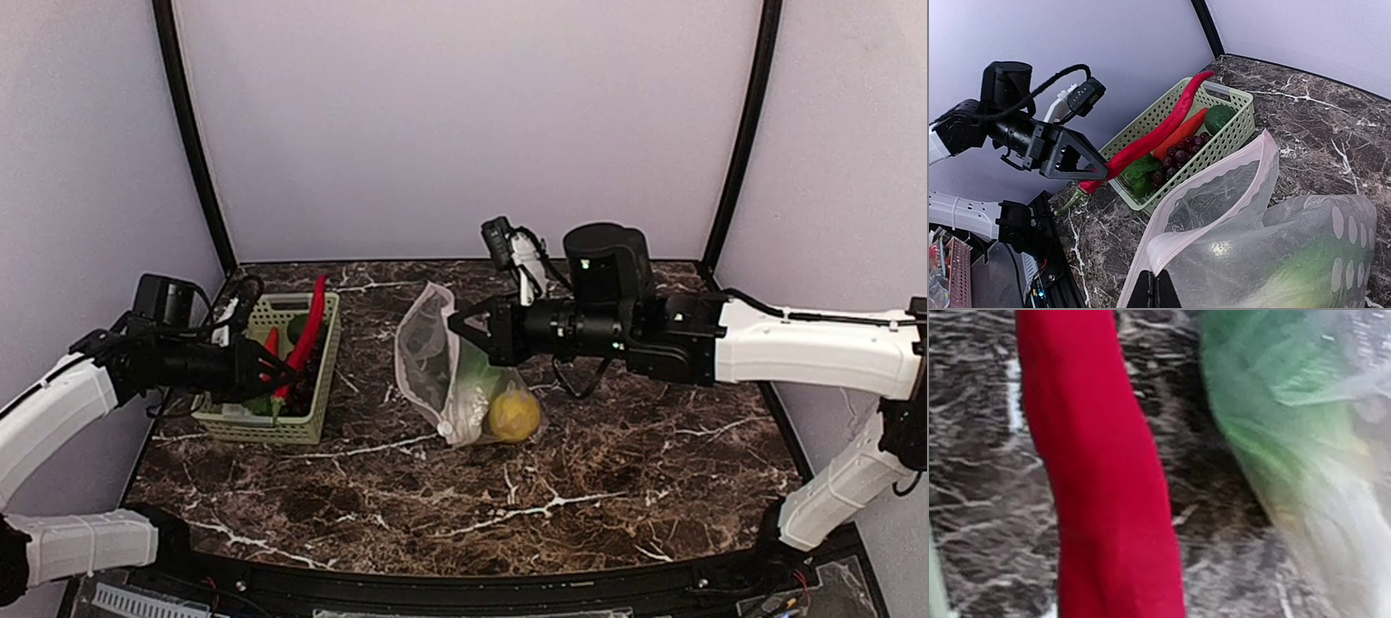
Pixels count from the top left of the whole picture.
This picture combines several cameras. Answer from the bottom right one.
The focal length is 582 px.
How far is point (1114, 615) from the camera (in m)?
0.083
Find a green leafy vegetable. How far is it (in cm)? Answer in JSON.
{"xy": [1294, 412], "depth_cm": 27.9}
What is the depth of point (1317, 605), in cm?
44.1
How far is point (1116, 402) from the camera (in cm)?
8.9
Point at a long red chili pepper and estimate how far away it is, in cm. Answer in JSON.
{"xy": [1105, 497], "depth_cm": 8.5}
